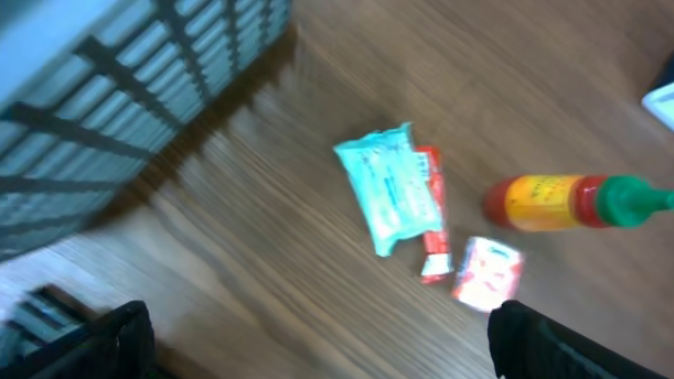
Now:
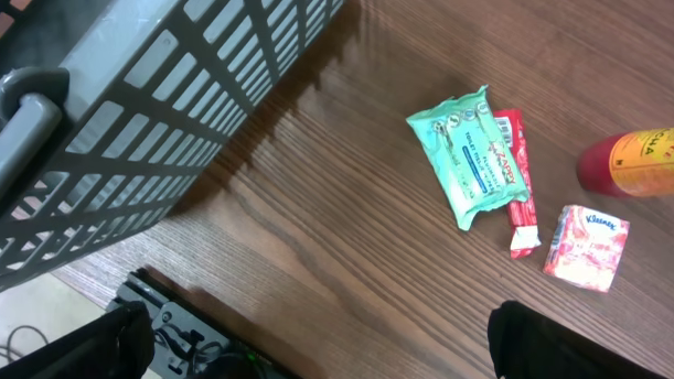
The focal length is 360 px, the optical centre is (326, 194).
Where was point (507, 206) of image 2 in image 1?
[422, 235]
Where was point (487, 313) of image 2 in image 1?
[400, 335]
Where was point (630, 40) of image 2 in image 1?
[527, 95]
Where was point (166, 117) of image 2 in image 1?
[73, 135]
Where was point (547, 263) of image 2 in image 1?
[453, 289]
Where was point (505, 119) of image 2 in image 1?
[423, 155]
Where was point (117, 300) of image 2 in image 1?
[6, 322]
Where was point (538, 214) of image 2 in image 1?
[449, 243]
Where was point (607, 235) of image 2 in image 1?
[503, 264]
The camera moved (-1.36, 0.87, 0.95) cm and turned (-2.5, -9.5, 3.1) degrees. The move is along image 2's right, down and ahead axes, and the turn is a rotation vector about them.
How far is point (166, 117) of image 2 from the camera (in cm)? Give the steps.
Same point in image 1: (73, 135)
Lens distortion: small
Corrected for the turn = (73, 135) rotated by (2.5, 9.5, -3.1) degrees = (149, 136)
Parallax in y = 136 − 117 = 19 px
Pixels from centre = 136 − 194 = -58 px
Depth = (focal length × move down − pixels from centre × move ahead) ÷ parallax = (360 × 0.87 − (-58) × 0.95) ÷ 19 = (313.2 − (-55.1)) ÷ 19 = 368.3 ÷ 19 = 19.4 cm
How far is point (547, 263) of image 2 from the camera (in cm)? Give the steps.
Same point in image 1: (453, 289)
Lens distortion: small
Corrected for the turn = (453, 289) rotated by (2.5, 9.5, -3.1) degrees = (528, 270)
Parallax in x = 528 − 547 = -19 px
Pixels from centre = 528 − 326 = 202 px
Depth = (focal length × move right − pixels from centre × move ahead) ÷ parallax = (360 × (-1.36) − 202 × 0.95) ÷ (-19) = (-489.6 − 191.9) ÷ (-19) = -681.5 ÷ (-19) = 35.9 cm
